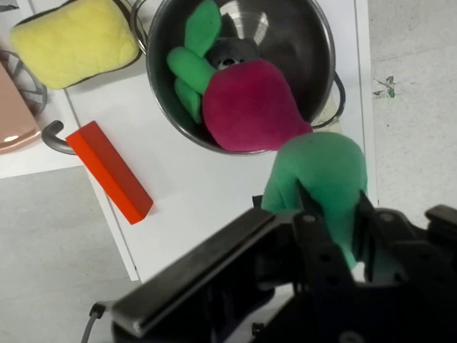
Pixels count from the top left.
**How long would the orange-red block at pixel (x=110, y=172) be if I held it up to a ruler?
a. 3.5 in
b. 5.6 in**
a

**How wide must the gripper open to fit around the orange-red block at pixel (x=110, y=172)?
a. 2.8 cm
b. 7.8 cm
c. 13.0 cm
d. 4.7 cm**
a

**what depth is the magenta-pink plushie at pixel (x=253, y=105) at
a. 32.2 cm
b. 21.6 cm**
b

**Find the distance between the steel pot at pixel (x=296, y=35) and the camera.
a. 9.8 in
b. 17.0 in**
a

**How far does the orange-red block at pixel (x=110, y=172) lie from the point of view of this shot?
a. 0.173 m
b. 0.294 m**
b

